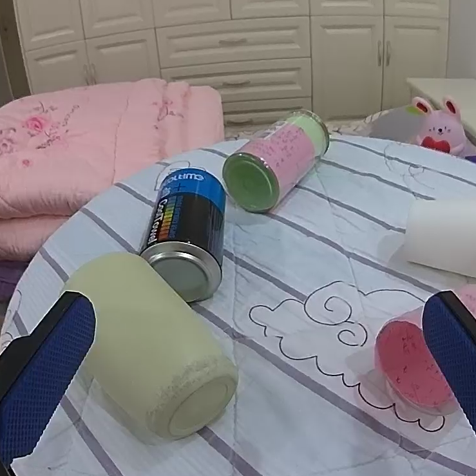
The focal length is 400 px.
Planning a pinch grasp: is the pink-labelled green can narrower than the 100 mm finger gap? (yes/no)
yes
